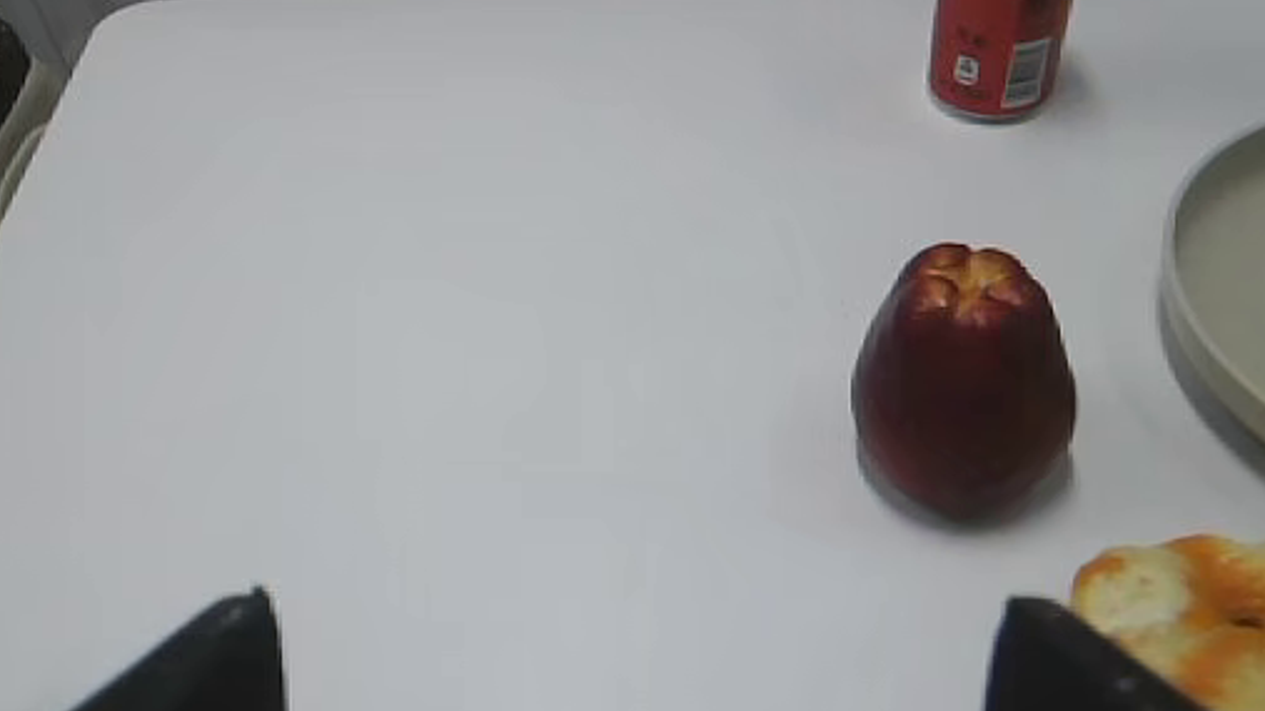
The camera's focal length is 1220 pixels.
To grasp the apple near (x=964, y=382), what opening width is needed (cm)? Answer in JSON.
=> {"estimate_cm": 6.8}
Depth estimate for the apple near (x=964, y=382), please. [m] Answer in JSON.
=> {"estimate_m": 0.371}
